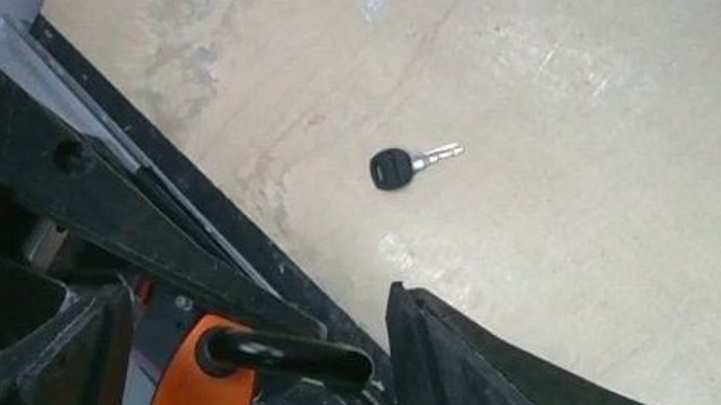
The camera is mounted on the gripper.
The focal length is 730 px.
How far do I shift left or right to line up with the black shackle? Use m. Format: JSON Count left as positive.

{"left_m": -0.007}

